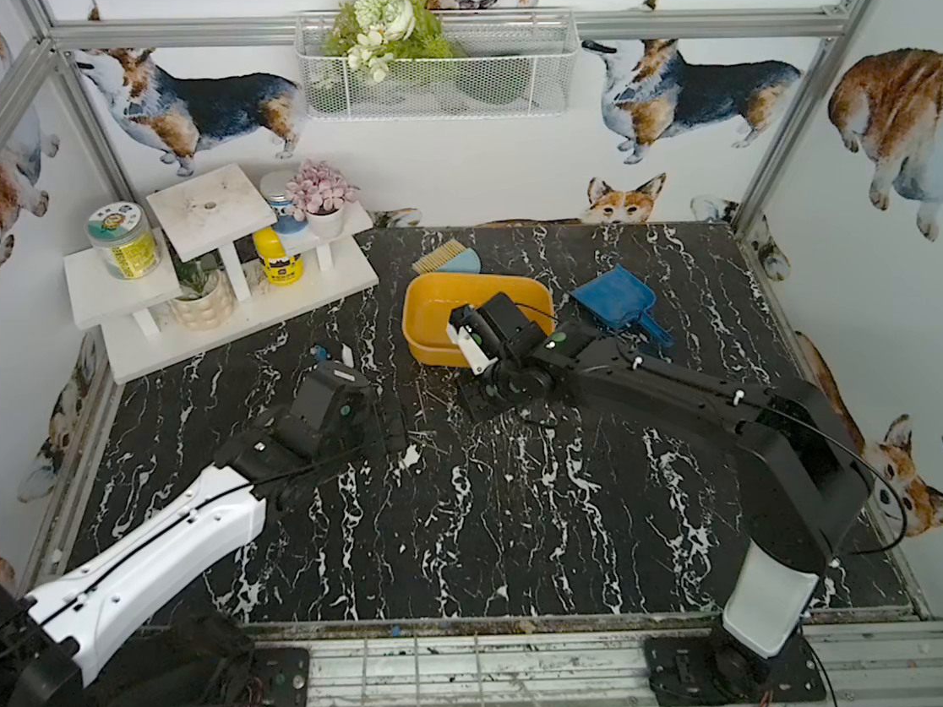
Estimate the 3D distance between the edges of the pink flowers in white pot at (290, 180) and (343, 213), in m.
0.10
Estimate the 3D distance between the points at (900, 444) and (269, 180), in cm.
100.0
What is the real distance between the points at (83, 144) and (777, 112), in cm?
119.0
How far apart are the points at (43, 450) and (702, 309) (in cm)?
109.4
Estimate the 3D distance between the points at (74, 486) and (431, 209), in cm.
77.0
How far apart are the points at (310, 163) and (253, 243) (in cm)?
19.7
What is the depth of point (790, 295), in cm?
115.8
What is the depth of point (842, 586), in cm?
82.0
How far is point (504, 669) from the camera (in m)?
0.76
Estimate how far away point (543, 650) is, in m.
0.79
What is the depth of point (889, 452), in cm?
91.9
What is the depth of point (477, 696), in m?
0.74
